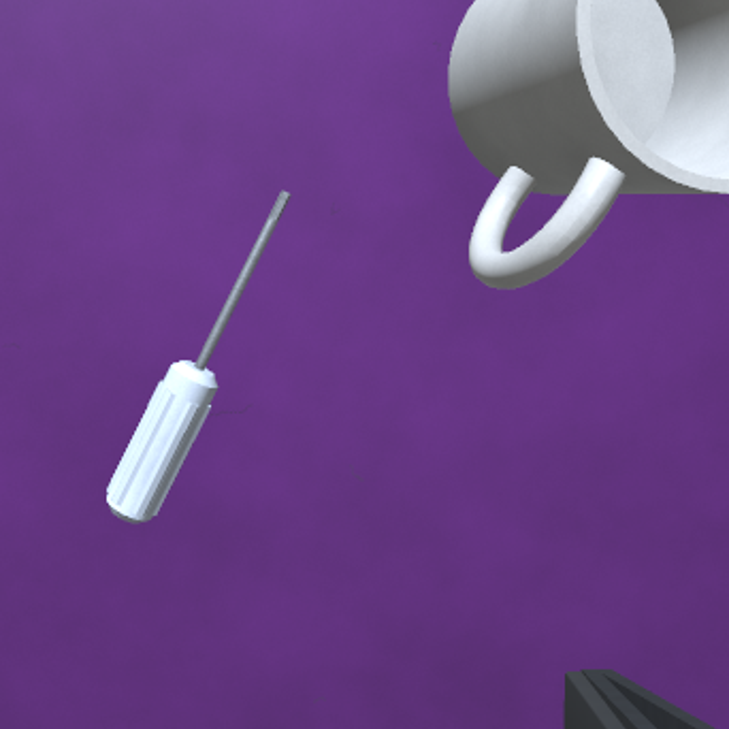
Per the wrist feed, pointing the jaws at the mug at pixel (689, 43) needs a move up.
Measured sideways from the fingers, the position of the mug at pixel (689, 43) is 15 cm right.
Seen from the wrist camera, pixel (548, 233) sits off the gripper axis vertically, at 5 cm up.
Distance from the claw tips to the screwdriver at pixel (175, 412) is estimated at 20 cm.
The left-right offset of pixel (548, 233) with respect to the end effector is 8 cm right.
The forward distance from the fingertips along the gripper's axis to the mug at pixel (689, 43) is 20 cm.
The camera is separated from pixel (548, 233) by 21 cm.
